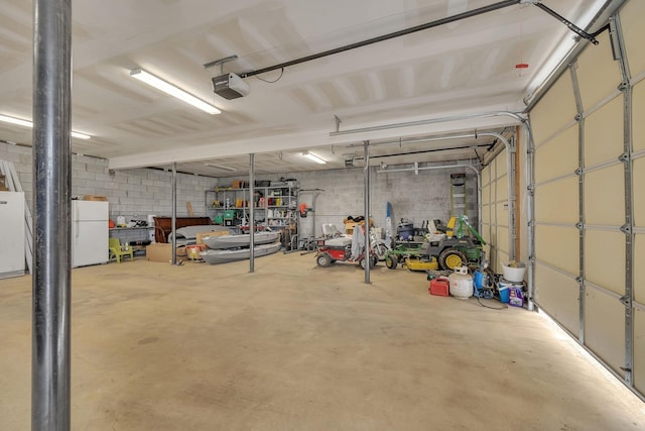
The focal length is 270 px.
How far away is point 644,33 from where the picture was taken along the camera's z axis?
1.74 meters

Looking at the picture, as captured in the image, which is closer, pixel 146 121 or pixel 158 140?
pixel 146 121

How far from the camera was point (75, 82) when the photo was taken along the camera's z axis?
3512mm

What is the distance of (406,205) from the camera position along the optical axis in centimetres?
876

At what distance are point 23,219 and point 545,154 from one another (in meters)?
9.39

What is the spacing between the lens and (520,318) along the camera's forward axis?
133 inches

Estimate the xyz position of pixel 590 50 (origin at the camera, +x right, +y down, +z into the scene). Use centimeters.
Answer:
(228, -140, 234)

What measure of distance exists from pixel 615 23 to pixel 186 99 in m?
4.51

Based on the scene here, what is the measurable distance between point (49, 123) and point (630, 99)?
3.30 m

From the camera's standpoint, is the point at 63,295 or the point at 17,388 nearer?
the point at 63,295

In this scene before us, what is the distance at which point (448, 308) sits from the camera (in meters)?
3.71

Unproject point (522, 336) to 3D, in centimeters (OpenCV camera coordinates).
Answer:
(207, 125, 284)

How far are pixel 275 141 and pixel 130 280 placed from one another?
4.09 metres

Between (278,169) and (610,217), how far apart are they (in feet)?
28.3

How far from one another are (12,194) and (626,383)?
31.2ft

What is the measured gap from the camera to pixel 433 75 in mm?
3387

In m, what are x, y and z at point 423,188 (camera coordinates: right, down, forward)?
(3.16, -0.85, 8.55)

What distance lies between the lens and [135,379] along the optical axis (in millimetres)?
2102

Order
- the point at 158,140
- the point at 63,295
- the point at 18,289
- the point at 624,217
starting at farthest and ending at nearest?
the point at 158,140 > the point at 18,289 > the point at 624,217 > the point at 63,295

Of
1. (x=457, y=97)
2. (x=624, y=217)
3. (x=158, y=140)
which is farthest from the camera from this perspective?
(x=158, y=140)

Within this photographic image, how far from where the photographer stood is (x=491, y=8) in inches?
86.4

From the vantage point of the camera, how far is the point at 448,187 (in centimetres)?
830
